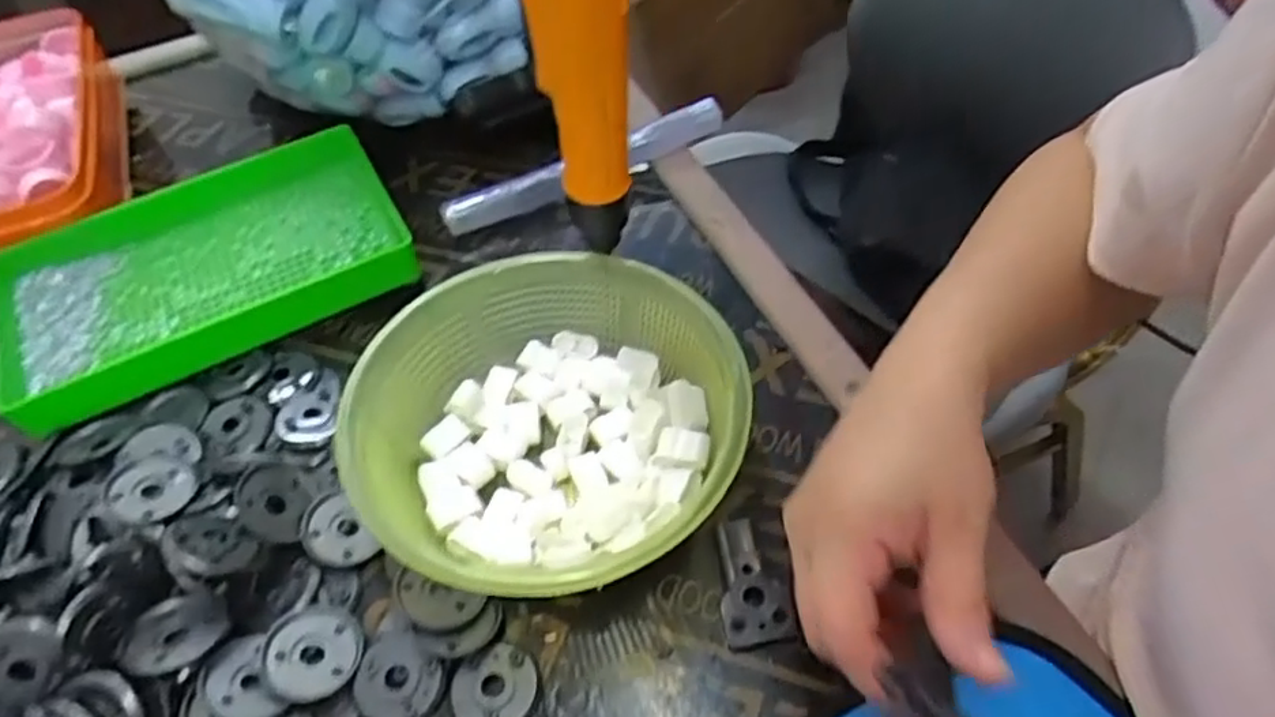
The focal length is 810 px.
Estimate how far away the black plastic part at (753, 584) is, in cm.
38.7
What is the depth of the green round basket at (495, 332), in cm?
41.0
